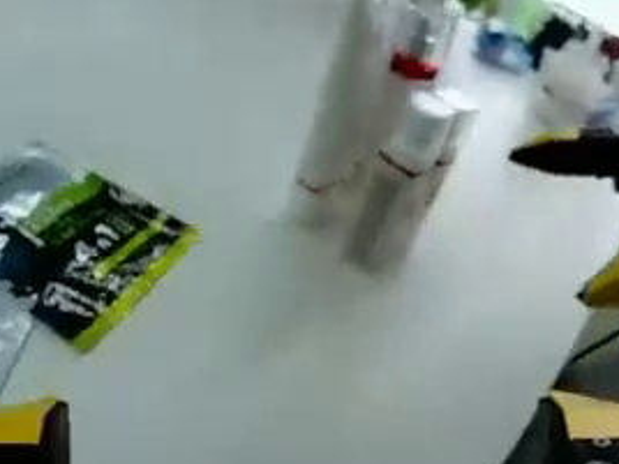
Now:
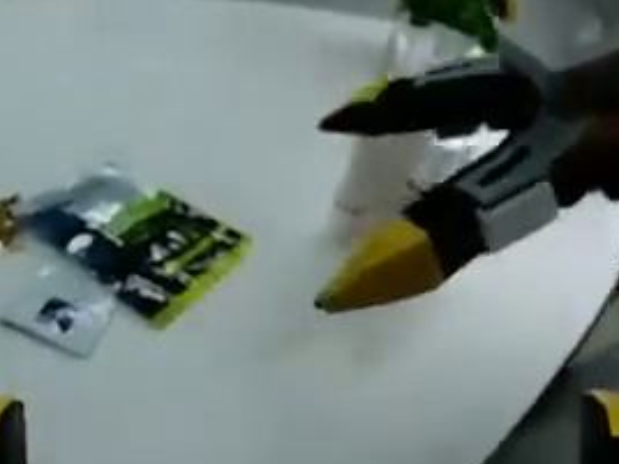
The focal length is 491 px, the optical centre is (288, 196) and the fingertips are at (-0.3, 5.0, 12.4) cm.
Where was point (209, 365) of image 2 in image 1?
[147, 389]
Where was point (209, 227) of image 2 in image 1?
[146, 216]
